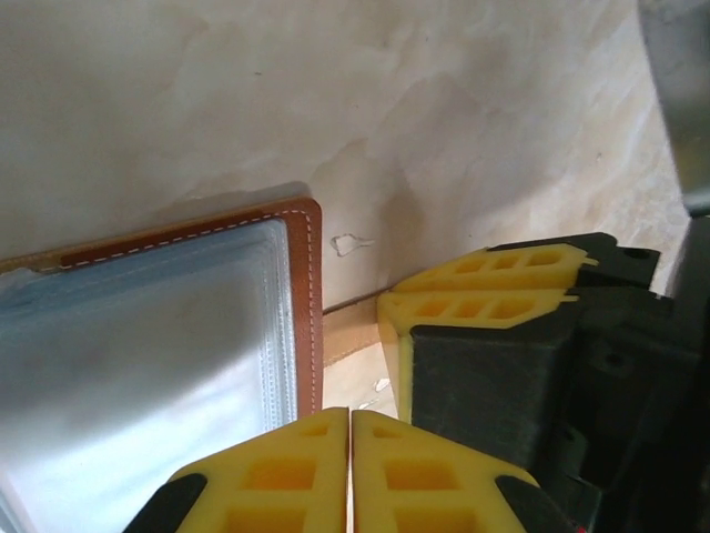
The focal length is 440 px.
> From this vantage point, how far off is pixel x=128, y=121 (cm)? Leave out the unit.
8.0
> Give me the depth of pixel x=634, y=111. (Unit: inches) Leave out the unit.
8.3
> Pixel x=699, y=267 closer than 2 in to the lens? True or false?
false
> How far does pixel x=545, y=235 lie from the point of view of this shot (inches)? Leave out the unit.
8.3
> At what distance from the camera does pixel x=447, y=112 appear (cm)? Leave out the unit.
13.1
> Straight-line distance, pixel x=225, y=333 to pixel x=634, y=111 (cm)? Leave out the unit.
22.2
